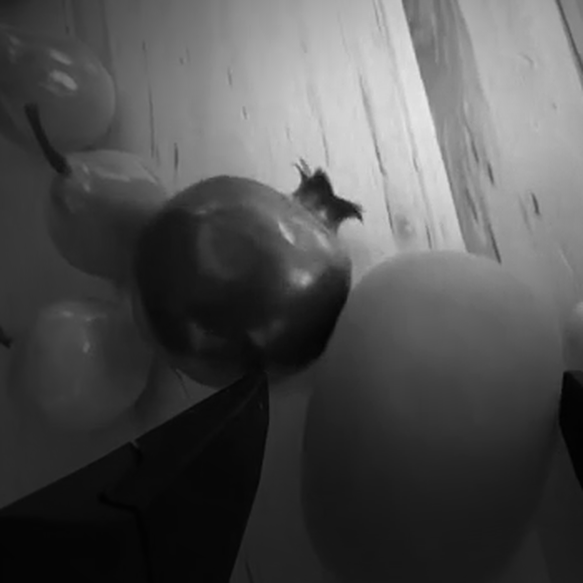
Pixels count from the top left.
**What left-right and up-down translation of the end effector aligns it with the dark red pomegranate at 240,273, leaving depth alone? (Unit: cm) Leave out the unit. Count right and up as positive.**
-3.7, +2.3

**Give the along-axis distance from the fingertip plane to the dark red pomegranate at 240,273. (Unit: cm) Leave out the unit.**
0.7

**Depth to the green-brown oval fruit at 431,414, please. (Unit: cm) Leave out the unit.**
9.9

